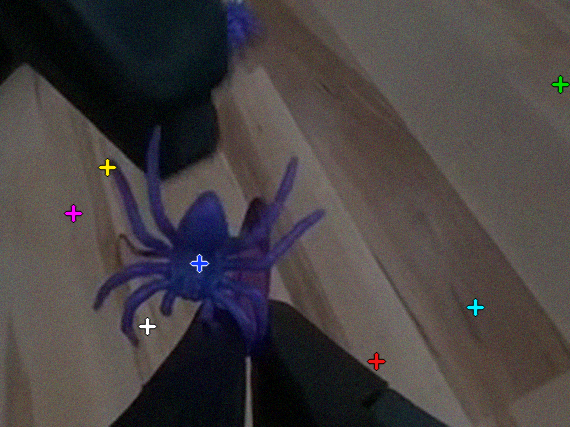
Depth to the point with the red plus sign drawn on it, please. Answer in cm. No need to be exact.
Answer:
29 cm
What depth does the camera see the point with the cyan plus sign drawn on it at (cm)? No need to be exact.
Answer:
27 cm
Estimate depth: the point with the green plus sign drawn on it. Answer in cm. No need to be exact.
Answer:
29 cm
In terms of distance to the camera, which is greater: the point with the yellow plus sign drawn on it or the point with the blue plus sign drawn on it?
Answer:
The point with the yellow plus sign drawn on it
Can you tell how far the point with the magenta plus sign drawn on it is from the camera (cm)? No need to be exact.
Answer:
45 cm
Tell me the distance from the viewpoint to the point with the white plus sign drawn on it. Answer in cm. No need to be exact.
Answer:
37 cm
